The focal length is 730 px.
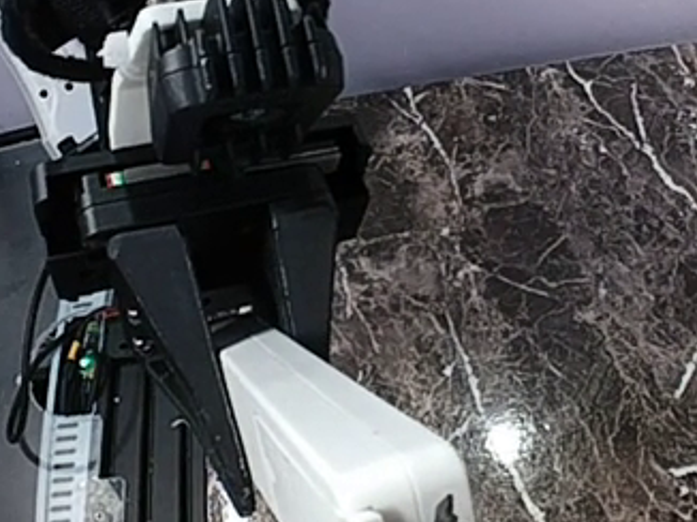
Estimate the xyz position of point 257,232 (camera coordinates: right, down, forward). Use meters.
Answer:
(-0.026, -0.008, 0.209)

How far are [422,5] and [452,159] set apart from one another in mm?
168

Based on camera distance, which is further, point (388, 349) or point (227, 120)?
point (388, 349)

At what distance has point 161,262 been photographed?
18.6 cm

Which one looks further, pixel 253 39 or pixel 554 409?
pixel 554 409

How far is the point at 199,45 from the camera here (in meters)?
0.13

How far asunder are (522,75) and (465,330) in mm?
288

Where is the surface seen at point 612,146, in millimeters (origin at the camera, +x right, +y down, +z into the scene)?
(229, -97, 603)

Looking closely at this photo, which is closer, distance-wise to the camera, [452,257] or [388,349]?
[388,349]

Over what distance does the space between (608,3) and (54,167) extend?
2.146 ft

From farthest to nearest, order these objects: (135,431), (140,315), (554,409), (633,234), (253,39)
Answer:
(633,234) → (135,431) → (554,409) → (140,315) → (253,39)

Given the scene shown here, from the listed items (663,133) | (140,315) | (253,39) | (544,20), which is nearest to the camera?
(253,39)

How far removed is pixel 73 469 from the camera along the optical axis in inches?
19.24

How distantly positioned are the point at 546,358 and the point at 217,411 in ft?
1.16

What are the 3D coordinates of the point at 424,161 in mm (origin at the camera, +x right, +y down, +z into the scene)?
(65, -85, 624)

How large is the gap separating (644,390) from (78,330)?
0.43 meters

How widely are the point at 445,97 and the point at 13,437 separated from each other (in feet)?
1.57

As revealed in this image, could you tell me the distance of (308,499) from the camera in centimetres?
11.4

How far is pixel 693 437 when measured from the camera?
1.428 ft

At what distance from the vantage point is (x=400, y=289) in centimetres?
54.7

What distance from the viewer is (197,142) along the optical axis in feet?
0.52

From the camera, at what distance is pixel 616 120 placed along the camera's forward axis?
0.62 metres

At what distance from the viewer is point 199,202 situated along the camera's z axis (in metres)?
0.19
